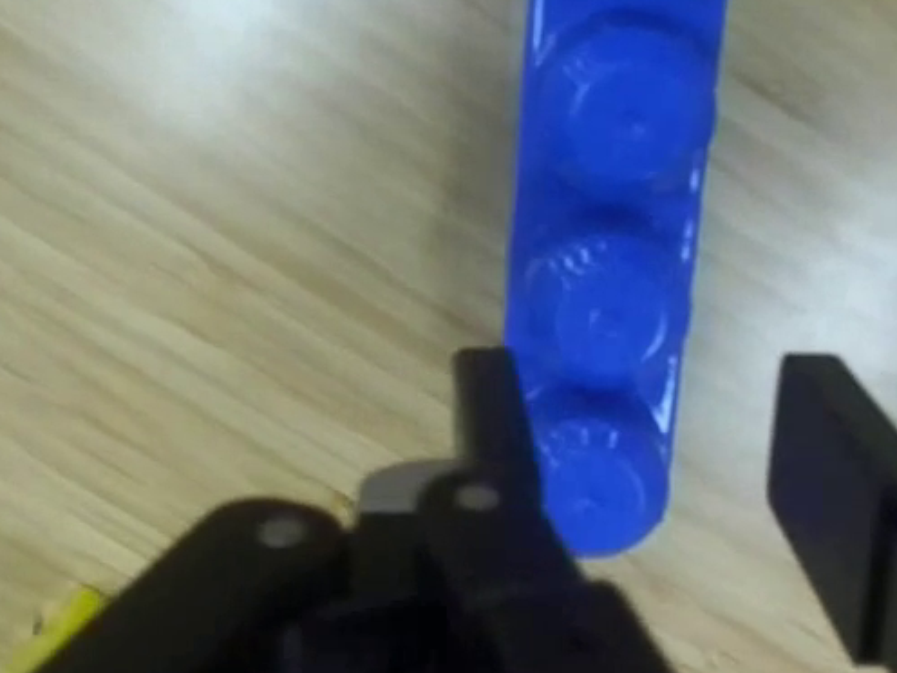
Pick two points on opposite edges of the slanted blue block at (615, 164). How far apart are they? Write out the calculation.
Physical span: about 2.9 cm
Edge pixels: (518, 156), (704, 173)
Span in the image = sqrt((704 - 518)^2 + (173 - 156)^2) = 187 px
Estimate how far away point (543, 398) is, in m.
0.214
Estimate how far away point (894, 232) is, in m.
0.260
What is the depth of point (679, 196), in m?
0.208
